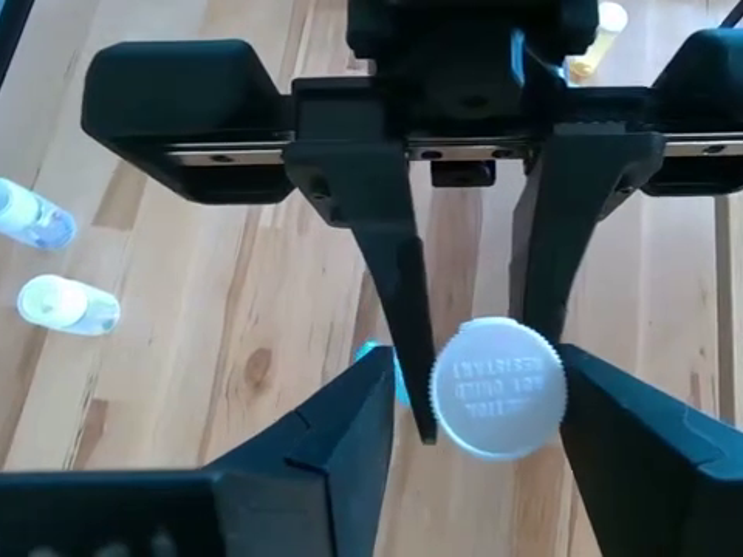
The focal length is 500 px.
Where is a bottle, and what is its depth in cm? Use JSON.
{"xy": [10, 208], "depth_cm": 30.8}
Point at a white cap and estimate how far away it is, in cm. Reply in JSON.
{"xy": [497, 373], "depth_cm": 9.2}
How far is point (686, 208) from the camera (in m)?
0.423
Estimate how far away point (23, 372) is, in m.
0.353
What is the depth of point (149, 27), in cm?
42.2
